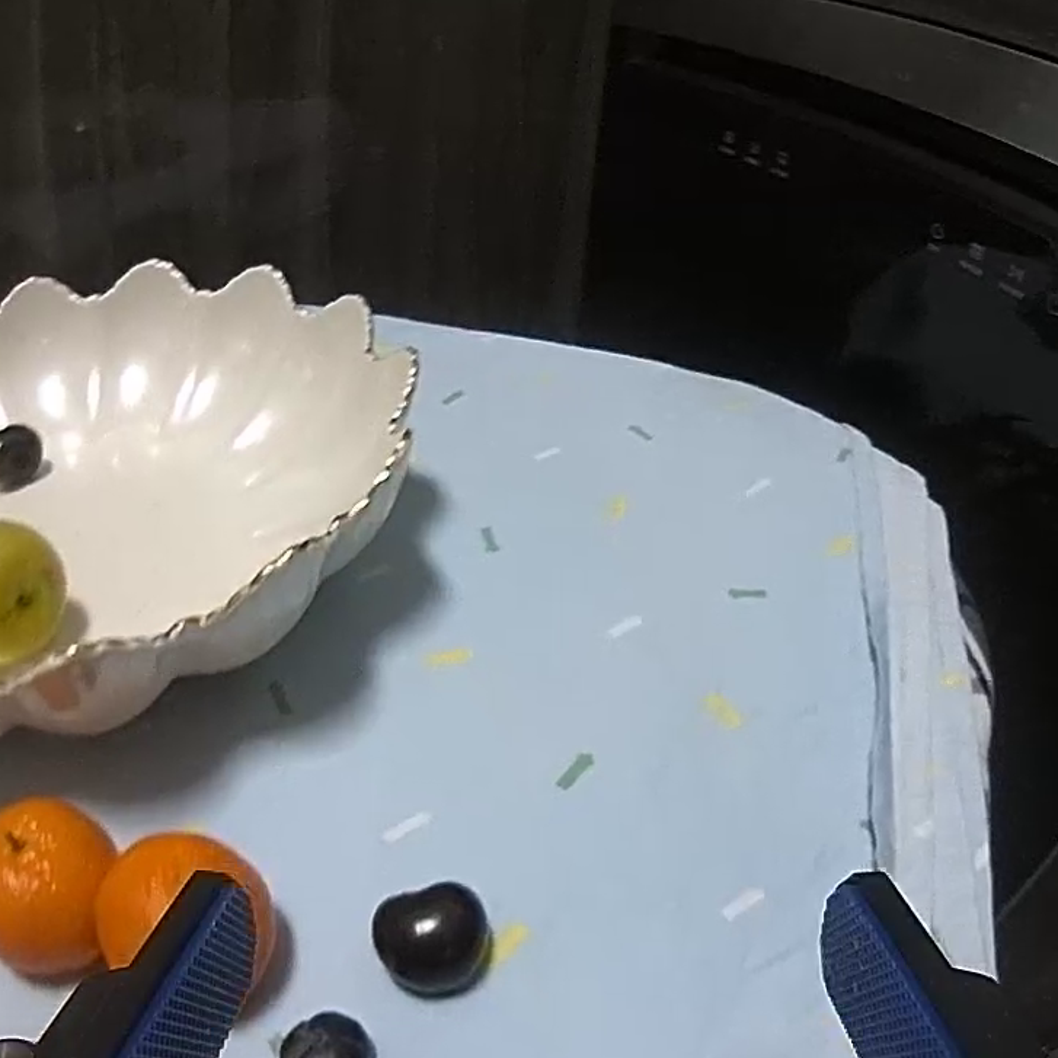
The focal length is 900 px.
> Does reaching the dark cherry at column 12, row 454 with the camera take a longer move than reaching the small dark round fruit at column 432, row 935?
yes
> Suppose a bug flipped the camera feed horizontally. Would the small dark round fruit at column 432, row 935 then show up to the left or right of the dark cherry at column 12, row 454?
left
> Which half of the photo would a careless crop have to discard to lose the part of the white scalloped bowl at column 230, row 447, left or right?
left
> If the dark cherry at column 12, row 454 must leave the photo by the nearest side, which way does it travel, right or left?
left
> If the gripper traveled in a straight line from the camera to each object, which trip would be shorter, the dark cherry at column 12, row 454 or the small dark round fruit at column 432, row 935?
the small dark round fruit
